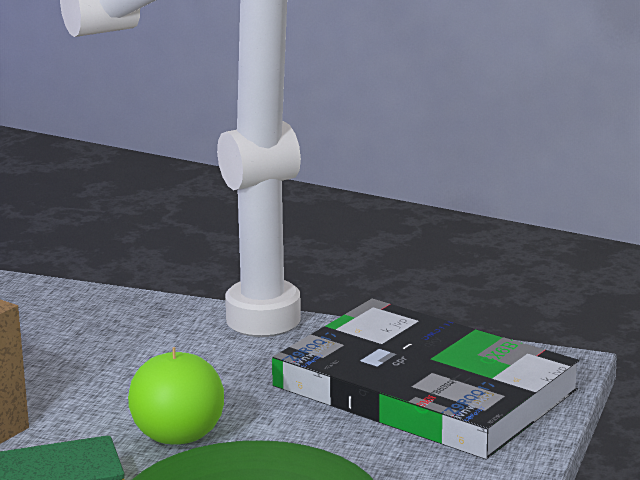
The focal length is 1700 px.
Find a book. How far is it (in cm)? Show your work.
Location: (427, 376)
Opposite edges: (300, 340), (545, 413)
Apparent span = sqrt((545 - 300)^2 + (413 - 340)^2) = 256 px
Physical span ≈ 24.1 cm
Distance from the camera = focal length * physical span / apparent span = 1700 * 24.1 / 256 = 160.0 cm
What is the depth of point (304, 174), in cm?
450.6
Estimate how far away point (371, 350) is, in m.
1.575
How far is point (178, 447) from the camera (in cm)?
147.3
